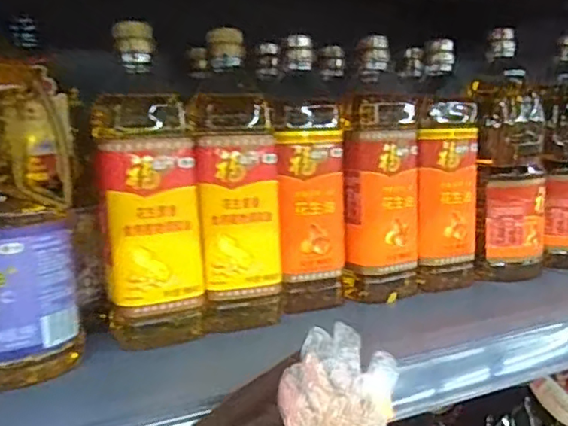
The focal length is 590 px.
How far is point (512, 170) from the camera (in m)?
0.62
